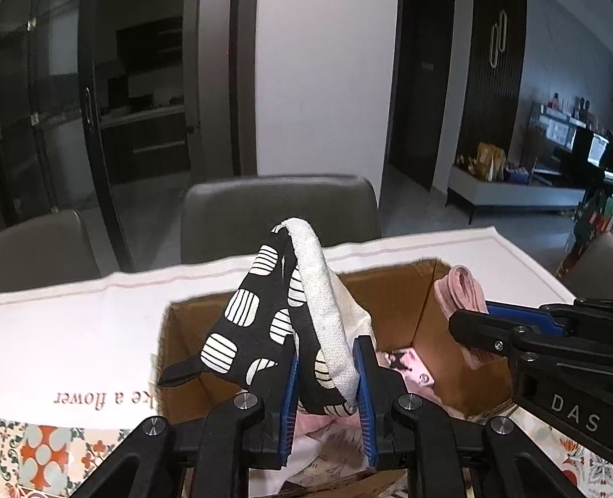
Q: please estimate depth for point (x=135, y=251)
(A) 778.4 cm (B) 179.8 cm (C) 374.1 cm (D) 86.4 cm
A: B
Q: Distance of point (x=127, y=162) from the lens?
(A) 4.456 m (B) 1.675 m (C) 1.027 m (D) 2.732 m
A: D
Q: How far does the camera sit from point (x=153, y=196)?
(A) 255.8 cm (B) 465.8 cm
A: A
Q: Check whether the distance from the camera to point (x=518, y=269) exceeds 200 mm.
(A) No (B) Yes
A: B
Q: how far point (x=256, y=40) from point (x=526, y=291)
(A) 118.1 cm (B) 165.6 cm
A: A
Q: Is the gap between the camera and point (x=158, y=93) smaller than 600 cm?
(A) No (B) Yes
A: B
